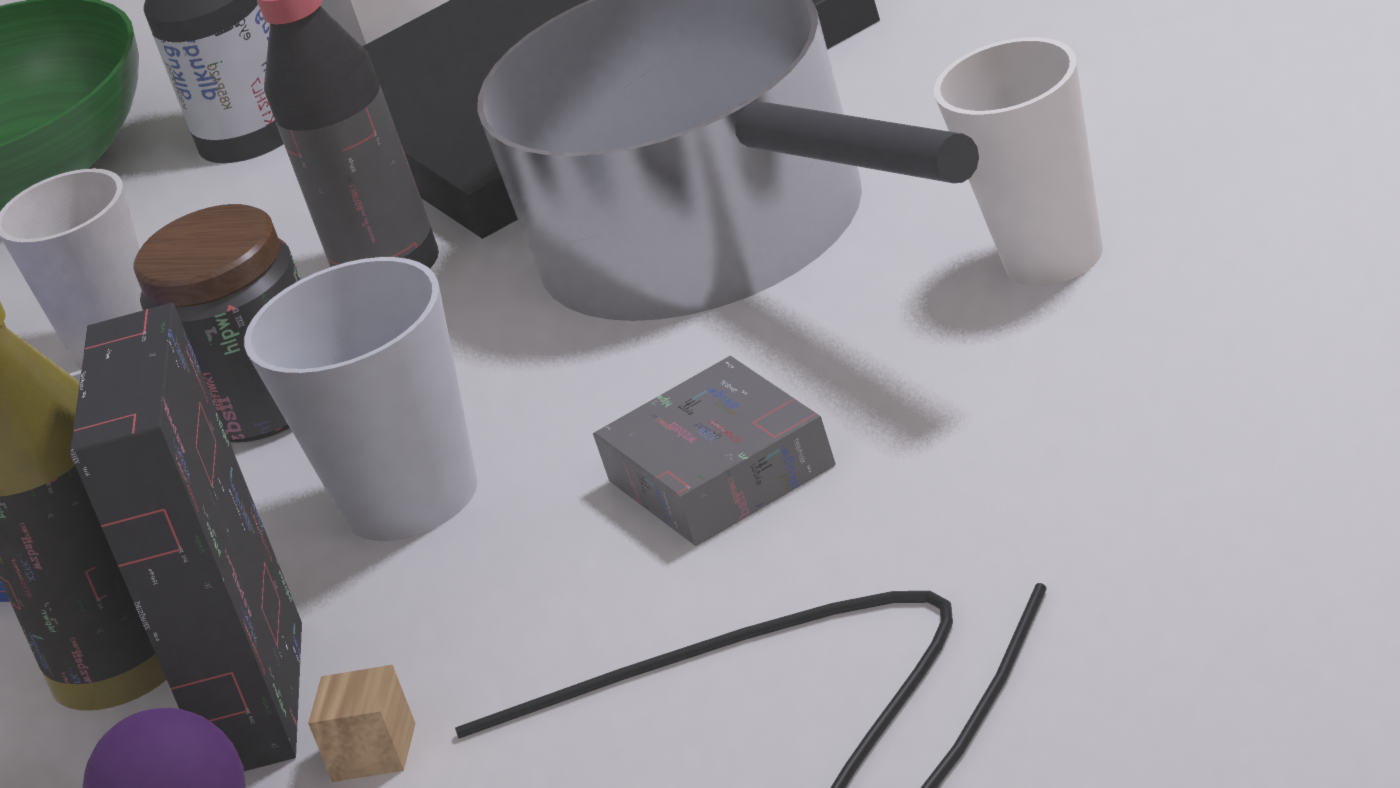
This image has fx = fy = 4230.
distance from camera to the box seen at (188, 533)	1.73 metres
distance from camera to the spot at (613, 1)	2.10 metres
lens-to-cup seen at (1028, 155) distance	1.90 metres
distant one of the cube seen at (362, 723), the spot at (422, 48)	the spot at (422, 48)
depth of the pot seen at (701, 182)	1.97 metres
